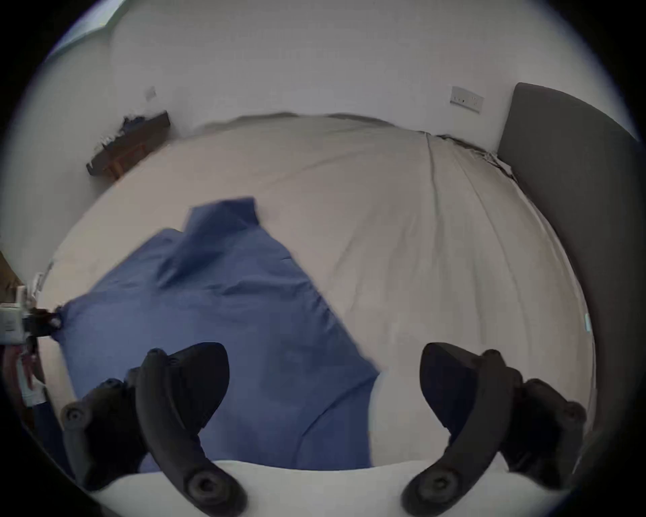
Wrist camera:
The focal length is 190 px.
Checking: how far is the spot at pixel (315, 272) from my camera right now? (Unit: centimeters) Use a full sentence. Measured from the camera, the spot at pixel (315, 272) is 23.5cm away.
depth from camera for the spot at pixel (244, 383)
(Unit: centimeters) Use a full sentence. The distance between the lens and the spot at pixel (244, 383) is 15.2cm.
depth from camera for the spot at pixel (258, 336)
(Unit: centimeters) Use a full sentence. Along the camera's viewing axis, the spot at pixel (258, 336) is 18.4cm out.
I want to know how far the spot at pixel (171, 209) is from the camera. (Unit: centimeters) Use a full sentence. The camera is separated from the spot at pixel (171, 209) by 33.4cm.
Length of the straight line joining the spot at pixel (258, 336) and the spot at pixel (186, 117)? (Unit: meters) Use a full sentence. The spot at pixel (186, 117) lies at a distance from the spot at pixel (258, 336) of about 1.667m.
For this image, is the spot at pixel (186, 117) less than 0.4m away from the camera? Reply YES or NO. NO
